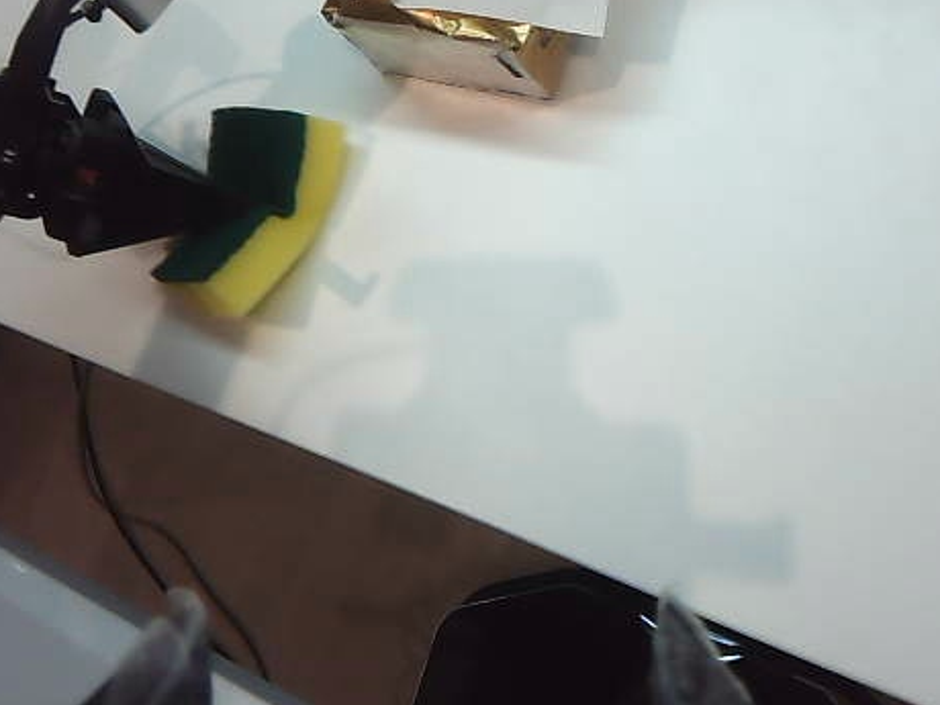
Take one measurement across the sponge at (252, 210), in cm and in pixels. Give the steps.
Actual size ~ 10.1 cm
Edges: (214, 311), (290, 112)
Size in the image = sqrt((290 - 214)**2 + (311 - 112)**2) = 213 px
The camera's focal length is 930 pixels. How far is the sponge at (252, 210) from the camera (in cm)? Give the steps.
Depth = focal length * actual size / size in the image = 930 * 10.1 / 213 = 44.1 cm
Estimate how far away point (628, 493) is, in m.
0.345
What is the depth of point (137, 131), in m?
0.519
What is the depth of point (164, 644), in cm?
8.7
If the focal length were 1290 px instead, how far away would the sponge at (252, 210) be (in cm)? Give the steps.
Depth = focal length * actual size / size in the image = 1290 * 10.1 / 213 = 61.2 cm
